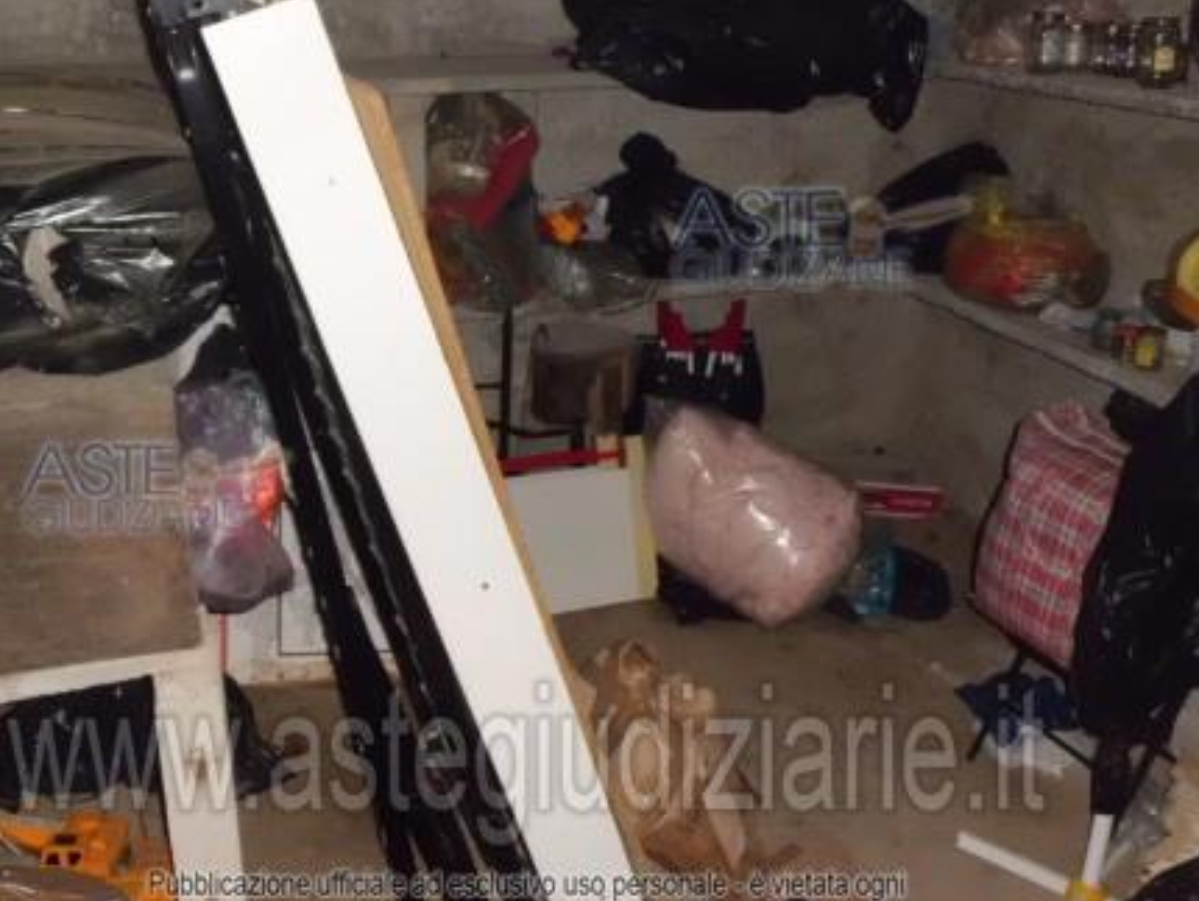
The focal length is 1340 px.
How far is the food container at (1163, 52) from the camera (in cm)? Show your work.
Endpoints: (1159, 17), (1159, 88)
True size ~ 12.5 cm
Apparent size = 88 - 17 = 71 px
Distance = focal length * true size / apparent size = 1340 * 12.5 / 71 = 235.9 cm
